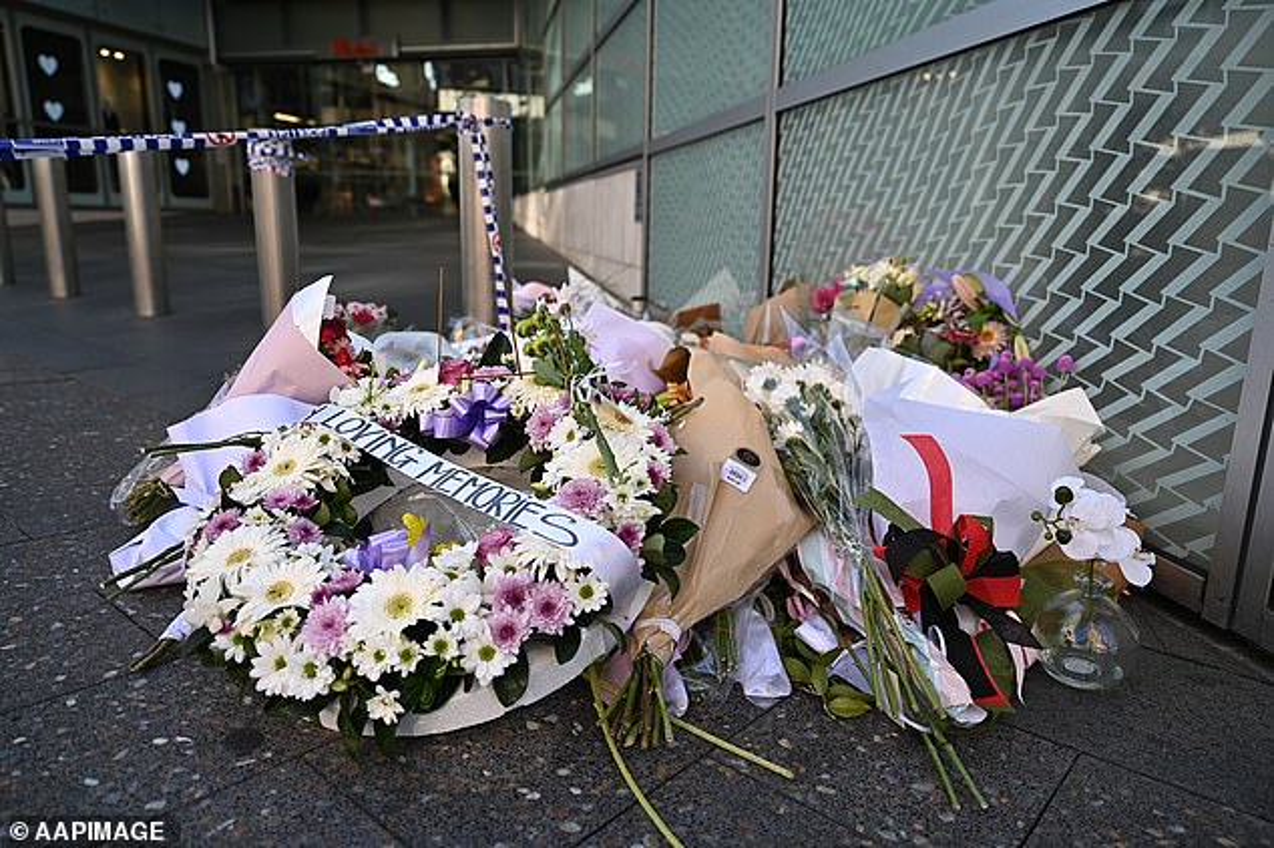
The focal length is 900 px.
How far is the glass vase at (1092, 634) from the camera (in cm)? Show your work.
Edge pixels: (1055, 595), (1114, 687)
Actual size ~ 21.9 cm
Size in pixels = sqrt((1114 - 1055)**2 + (687 - 595)**2) = 109 px
Depth = focal length * actual size / size in pixels = 900 * 21.9 / 109 = 180.8 cm
